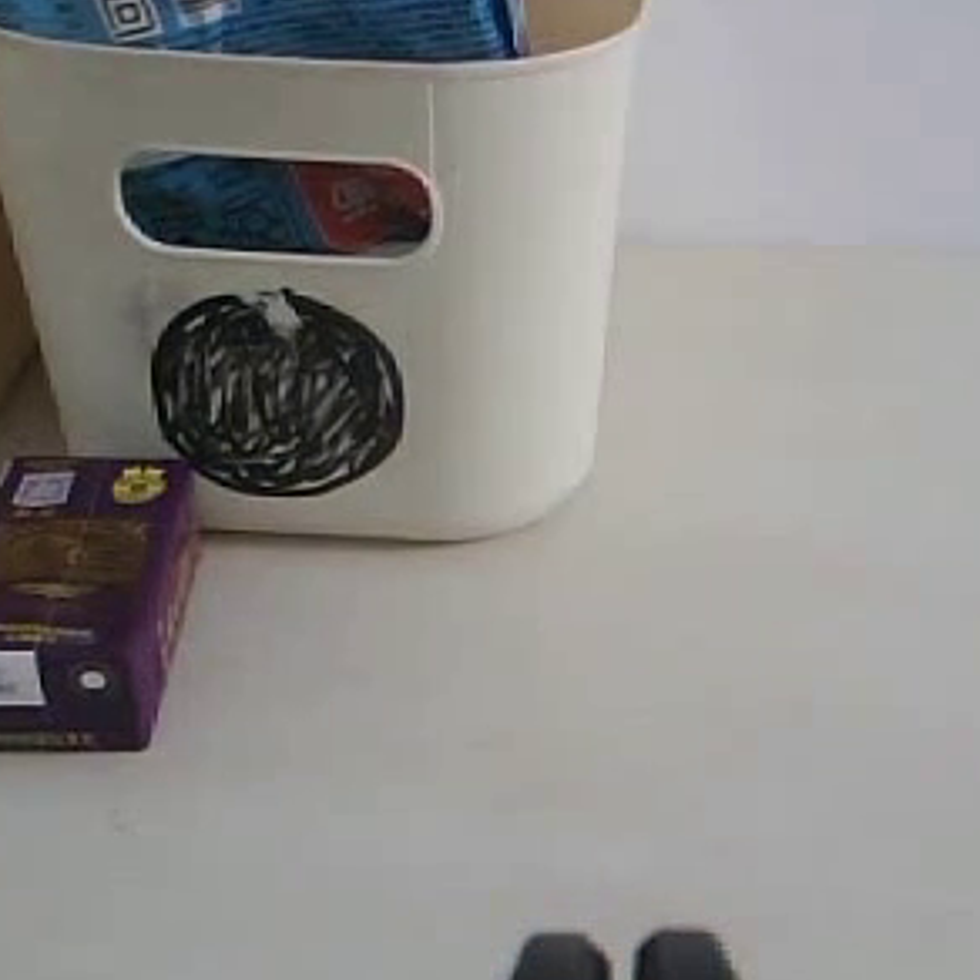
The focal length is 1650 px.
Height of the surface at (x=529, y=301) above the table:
77 mm
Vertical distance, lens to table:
265 mm
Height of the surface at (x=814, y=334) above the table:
0 mm
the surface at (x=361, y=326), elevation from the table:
72 mm
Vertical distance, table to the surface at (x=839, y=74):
67 mm
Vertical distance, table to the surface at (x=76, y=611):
28 mm
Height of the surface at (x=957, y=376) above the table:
0 mm
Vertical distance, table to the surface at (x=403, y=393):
52 mm
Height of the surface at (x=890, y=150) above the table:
39 mm
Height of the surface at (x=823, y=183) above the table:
25 mm
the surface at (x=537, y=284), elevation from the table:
81 mm
